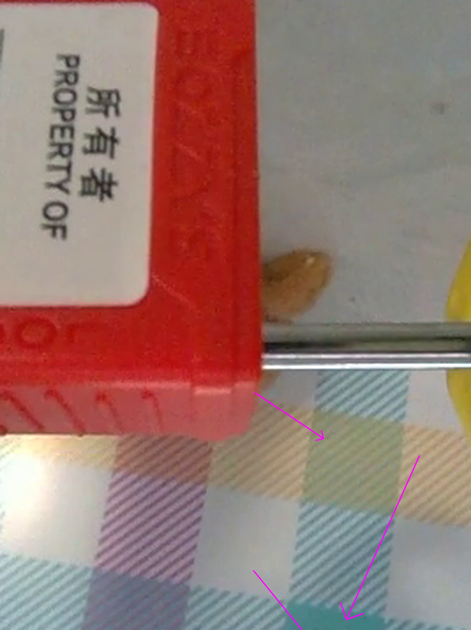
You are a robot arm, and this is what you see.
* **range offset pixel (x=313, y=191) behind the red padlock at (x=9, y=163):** 36.2 cm
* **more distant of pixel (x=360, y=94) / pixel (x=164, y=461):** Pixel (x=164, y=461)
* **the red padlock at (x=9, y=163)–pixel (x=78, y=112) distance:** 0.8 cm
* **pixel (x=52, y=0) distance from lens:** 6.7 cm
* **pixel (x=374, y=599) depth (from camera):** 60.4 cm
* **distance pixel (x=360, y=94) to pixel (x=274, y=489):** 39.7 cm
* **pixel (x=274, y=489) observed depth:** 62.8 cm
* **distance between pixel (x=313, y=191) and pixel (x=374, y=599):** 38.1 cm
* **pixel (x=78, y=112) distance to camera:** 6.3 cm
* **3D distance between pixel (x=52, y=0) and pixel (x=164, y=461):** 58.9 cm
